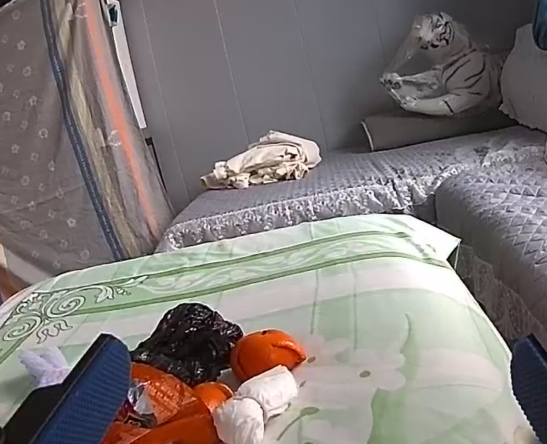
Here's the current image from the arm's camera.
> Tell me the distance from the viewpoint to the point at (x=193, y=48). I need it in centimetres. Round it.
about 235 cm
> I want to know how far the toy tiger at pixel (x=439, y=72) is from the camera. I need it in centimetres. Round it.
about 205 cm
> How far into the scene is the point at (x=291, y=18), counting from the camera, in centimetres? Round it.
about 227 cm
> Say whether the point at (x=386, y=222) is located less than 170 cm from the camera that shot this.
yep
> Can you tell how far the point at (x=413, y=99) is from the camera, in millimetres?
about 2083 mm
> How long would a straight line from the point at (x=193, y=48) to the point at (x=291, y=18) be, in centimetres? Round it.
about 54 cm
